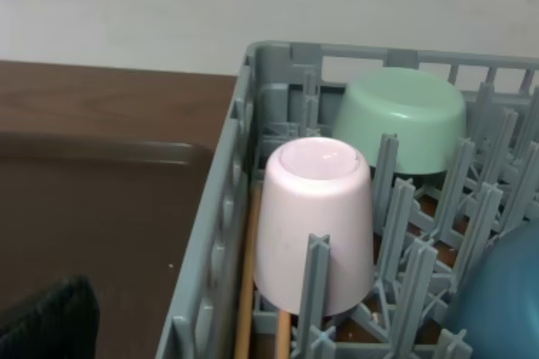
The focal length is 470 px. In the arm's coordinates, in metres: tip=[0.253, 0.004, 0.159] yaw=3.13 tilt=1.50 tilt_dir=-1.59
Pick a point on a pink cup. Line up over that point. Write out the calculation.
Pink cup: pixel (318, 172)
Going straight down, the gripper lands: below the image
Error right in the image: about 0.003 m
Error up in the image: about 0.144 m
Image right, in the arm's axes = (cos(yaw), sin(yaw)) = (cos(3.13), sin(3.13)) = (-1.000, 0.012)
Image up, in the arm's axes = (-sin(yaw), cos(yaw)) = (-0.012, -1.000)
Move = error right * image right + error up * image up = 0.003 * (-1.000, 0.012) + 0.144 * (-0.012, -1.000) = (-0.005, -0.144) m
New position = tip + move = (0.253, 0.004) + (-0.005, -0.144) = (0.248, -0.140) m
Length of the move = sqrt((-0.005)^2 + (-0.144)^2) = 0.144 m
Lined up already (within 0.02 m)? 0.144 >= 0.02, so no
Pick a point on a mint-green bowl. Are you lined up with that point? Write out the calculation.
Mint-green bowl: pixel (401, 102)
Going straight down, the gripper lands: below the image
Error right in the image: about 0.068 m
Error up in the image: about 0.266 m
Image right, in the arm's axes = (cos(yaw), sin(yaw)) = (cos(3.13), sin(3.13)) = (-1.000, 0.012)
Image up, in the arm's axes = (-sin(yaw), cos(yaw)) = (-0.012, -1.000)
Move = error right * image right + error up * image up = 0.068 * (-1.000, 0.012) + 0.266 * (-0.012, -1.000) = (-0.071, -0.265) m
New position = tip + move = (0.253, 0.004) + (-0.071, -0.265) = (0.182, -0.261) m
Length of the move = sqrt((-0.071)^2 + (-0.265)^2) = 0.274 m
Lined up (within 0.02 m)? 0.274 >= 0.02, so no
